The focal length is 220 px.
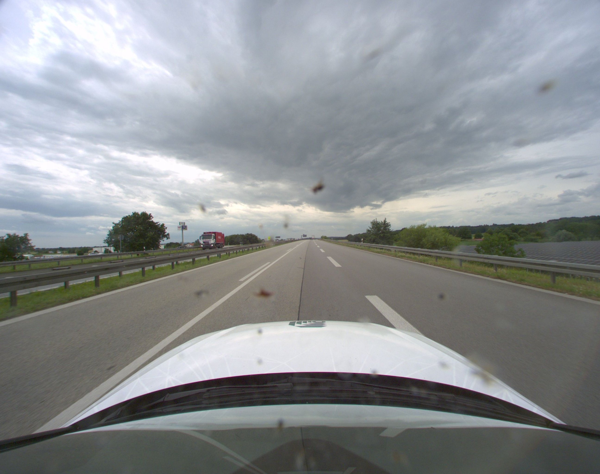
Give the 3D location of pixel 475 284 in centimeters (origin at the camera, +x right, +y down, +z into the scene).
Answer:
(519, 145, 680)

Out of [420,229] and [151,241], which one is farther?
[151,241]

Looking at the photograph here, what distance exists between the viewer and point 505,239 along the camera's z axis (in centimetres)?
2084

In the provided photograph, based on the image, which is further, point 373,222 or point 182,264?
point 373,222

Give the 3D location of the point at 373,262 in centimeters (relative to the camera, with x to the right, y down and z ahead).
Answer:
(402, 154, 1312)

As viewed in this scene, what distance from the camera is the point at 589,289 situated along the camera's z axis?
5451 millimetres

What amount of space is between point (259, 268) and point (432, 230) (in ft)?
63.1

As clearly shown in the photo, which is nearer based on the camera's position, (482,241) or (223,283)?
(223,283)

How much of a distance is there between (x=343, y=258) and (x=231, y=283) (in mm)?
9651

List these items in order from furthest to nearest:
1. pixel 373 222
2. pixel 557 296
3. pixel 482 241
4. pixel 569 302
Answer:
pixel 373 222 → pixel 482 241 → pixel 557 296 → pixel 569 302

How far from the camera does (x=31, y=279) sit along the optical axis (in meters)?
5.23

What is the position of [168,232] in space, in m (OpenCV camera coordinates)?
(-33.82, -0.67, 55.87)

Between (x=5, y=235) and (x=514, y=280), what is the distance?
93.5 metres

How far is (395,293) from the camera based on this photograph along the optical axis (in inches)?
229

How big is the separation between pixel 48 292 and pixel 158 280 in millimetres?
2706

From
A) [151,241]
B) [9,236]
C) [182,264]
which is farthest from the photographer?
[9,236]

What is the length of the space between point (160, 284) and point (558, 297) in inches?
427

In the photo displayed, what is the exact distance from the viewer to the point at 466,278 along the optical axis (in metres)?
7.80

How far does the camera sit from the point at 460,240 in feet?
76.3

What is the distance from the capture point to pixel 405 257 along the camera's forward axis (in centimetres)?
1474

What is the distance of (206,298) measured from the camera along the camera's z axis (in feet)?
18.1

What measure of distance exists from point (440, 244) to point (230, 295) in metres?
22.9

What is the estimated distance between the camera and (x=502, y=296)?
5.40 meters
